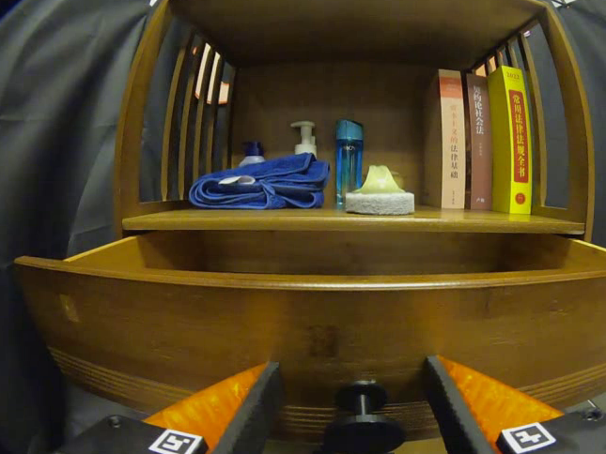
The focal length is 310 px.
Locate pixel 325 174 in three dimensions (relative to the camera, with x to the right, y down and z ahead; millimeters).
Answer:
(32, -89, 453)

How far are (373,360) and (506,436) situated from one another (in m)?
0.093

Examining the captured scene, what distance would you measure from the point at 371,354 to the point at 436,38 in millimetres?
613

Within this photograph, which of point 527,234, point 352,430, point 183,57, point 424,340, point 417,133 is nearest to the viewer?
point 352,430

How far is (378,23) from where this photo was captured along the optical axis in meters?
0.419

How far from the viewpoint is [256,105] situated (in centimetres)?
63.5

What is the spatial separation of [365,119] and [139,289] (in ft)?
1.924

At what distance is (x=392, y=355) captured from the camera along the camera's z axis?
14.1 centimetres

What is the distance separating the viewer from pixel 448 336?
13.5cm

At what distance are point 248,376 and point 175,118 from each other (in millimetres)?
433

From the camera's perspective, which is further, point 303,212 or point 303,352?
point 303,212

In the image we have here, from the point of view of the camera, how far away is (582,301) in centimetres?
12.2

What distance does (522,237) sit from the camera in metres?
0.350

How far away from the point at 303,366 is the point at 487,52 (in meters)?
0.684

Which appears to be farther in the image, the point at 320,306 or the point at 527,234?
the point at 527,234

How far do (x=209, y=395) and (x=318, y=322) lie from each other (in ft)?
0.217

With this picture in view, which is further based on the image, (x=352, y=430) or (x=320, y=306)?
(x=320, y=306)

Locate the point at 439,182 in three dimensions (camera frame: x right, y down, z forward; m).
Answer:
(0.219, -0.087, 0.463)

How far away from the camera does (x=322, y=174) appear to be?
0.447 metres

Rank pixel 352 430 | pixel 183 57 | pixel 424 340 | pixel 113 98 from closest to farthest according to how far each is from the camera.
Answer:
pixel 352 430, pixel 424 340, pixel 183 57, pixel 113 98

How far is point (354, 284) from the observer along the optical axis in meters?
0.140

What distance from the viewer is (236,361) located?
0.501 feet

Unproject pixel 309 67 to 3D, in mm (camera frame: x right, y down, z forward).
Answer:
(1, -417, 610)
